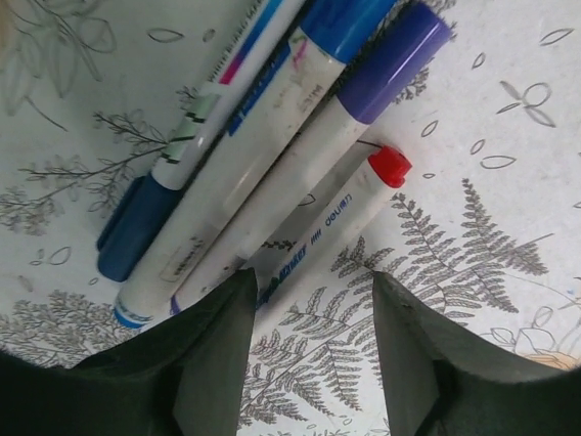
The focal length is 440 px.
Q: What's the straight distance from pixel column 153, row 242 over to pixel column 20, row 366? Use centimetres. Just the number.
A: 10.0
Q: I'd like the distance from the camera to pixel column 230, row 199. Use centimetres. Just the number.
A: 12.6
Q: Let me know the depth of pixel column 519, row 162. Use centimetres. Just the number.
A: 12.5
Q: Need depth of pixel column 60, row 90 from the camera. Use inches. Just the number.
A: 5.0
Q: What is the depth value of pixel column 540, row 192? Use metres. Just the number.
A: 0.130
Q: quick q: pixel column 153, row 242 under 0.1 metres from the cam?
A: no
